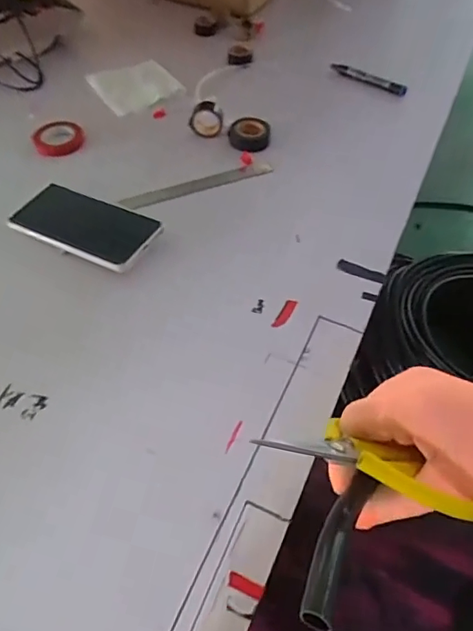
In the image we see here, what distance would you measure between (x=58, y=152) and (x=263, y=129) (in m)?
0.267

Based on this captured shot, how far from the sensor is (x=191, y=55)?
954mm

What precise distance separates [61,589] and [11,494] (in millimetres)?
106

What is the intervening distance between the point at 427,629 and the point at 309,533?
0.115 meters

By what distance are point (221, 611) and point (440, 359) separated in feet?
3.044

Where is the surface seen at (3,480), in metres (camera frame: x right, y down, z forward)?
(-0.240, 0.170, 0.521)

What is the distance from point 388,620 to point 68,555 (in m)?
0.311

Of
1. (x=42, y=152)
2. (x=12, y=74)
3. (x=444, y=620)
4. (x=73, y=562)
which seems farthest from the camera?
(x=12, y=74)

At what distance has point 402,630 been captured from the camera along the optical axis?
40.6 cm

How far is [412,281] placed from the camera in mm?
1158

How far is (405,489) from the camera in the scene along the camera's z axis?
0.256 metres

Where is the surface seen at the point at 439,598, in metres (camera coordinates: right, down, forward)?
(0.164, 0.228, 0.407)

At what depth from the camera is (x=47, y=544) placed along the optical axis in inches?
20.10

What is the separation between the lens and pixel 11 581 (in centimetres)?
48.7

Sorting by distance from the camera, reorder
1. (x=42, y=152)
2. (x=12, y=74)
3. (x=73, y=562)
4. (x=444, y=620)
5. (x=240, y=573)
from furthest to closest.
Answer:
1. (x=12, y=74)
2. (x=42, y=152)
3. (x=73, y=562)
4. (x=444, y=620)
5. (x=240, y=573)

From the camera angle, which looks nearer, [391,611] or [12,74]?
[391,611]

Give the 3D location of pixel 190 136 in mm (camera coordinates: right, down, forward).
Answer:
(-60, -237, 667)

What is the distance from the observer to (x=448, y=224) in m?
1.537

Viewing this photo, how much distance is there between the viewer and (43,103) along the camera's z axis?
28.61 inches

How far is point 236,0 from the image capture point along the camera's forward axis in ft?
2.918

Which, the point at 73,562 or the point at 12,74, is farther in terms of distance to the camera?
the point at 12,74

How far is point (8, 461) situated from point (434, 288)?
0.966 metres

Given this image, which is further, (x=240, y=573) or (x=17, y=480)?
(x=17, y=480)
